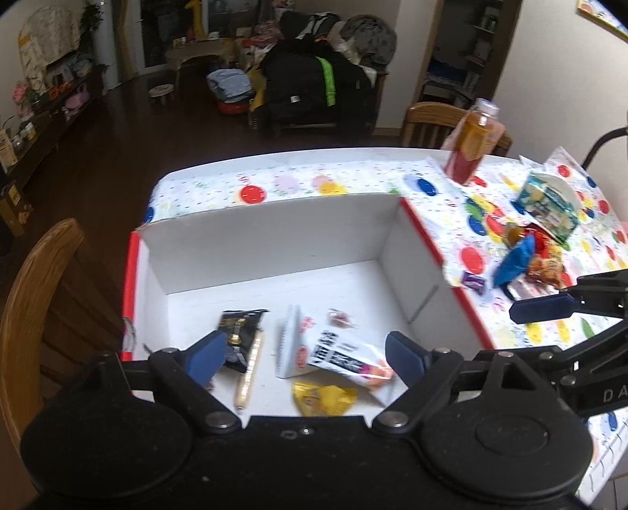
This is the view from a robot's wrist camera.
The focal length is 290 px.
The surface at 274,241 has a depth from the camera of 30.6 cm.
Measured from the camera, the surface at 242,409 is 25.1 cm away.
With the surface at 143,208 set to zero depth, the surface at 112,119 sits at 78.3 cm.
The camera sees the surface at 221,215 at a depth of 26.2 cm.
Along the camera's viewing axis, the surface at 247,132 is 200.0 cm out.
